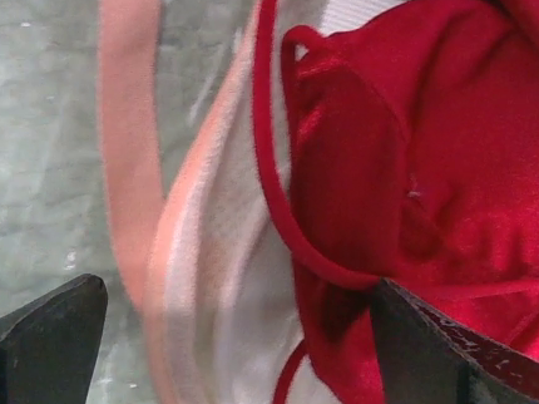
For the fingers to line up with the laundry bag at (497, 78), the hand should shift 0.075 m to the right.
The red fabric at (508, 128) lies roughly 0.091 m from the fingertips.
The estimated depth of the laundry bag from the camera is 0.157 m.
